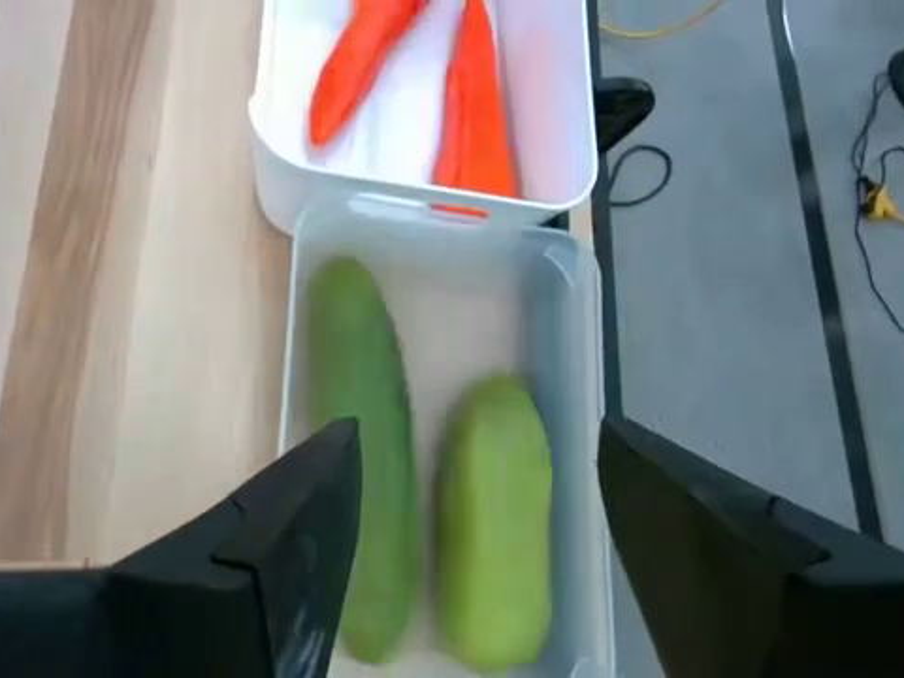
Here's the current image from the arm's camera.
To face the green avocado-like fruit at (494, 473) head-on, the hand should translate one inch to the right and three inches down.
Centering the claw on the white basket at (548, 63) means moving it two inches to the right and three inches up.
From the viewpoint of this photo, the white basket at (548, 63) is twelve inches away.
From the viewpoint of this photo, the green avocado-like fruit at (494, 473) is ten inches away.
